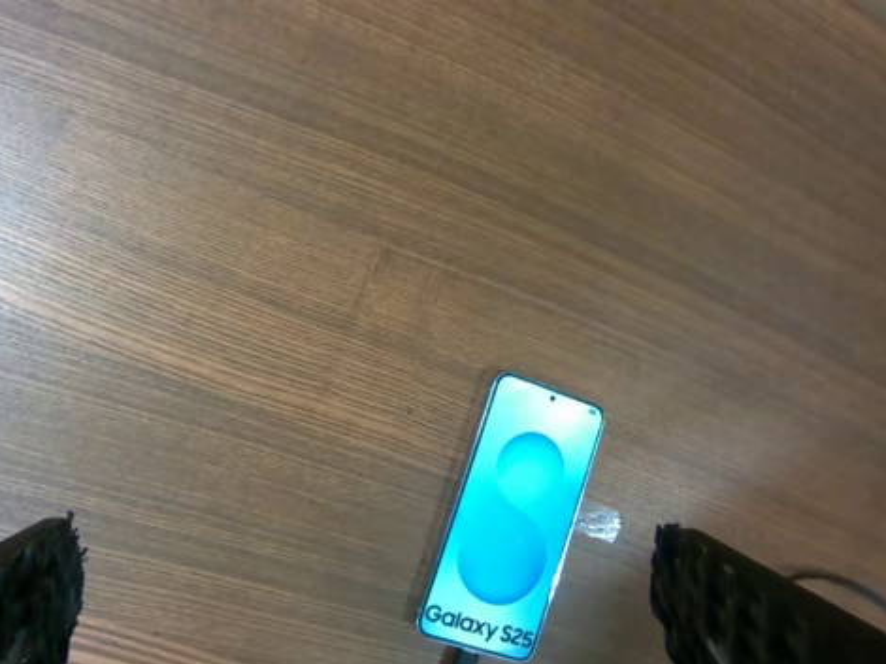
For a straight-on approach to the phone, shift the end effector 6.6 centimetres right and 17.7 centimetres down.
